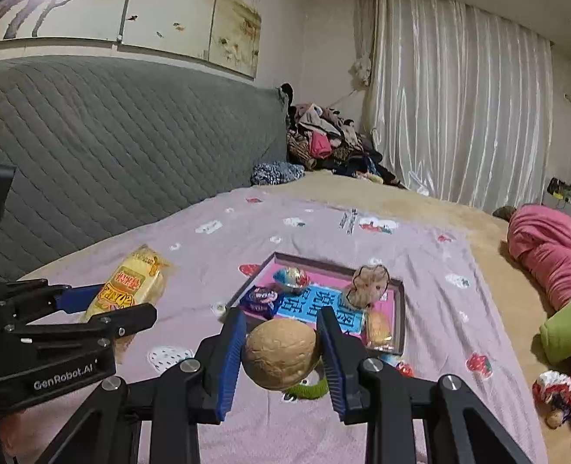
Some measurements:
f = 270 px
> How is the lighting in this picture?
The scene is brightly and fairly evenly lit.
> Using depth, how far is the round brown walnut at (281,355) from the spot at (267,445)? Give it in m.
0.233
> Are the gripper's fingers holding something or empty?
Holding something
> depth from camera for the spot at (493,270)
Give it in m.
0.676
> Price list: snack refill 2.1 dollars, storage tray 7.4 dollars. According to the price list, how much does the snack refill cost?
2.1 dollars
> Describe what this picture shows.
A gripper holds a round brown object above a bed with a patterned sheet, where a shallow divided box holds several small items, with a grey headboard and pale curtains behind.
